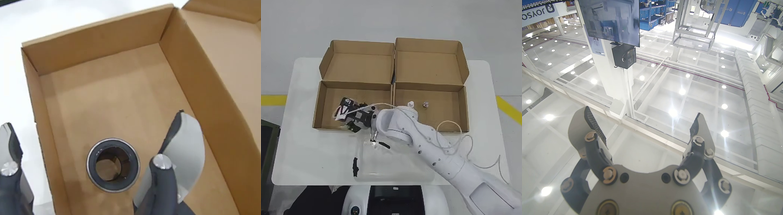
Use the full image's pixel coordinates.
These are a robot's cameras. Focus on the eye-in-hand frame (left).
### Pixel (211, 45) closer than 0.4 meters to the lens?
yes

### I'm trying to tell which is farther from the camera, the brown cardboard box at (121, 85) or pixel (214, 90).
The brown cardboard box at (121, 85) is the farther one.

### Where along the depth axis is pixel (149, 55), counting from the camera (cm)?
Estimated at 29.6 centimeters.

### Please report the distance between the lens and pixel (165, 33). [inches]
Approximately 11.3 inches.

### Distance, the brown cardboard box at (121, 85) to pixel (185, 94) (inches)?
That's roughly 3.7 inches.

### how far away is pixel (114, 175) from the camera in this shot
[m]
It's about 0.222 meters away.

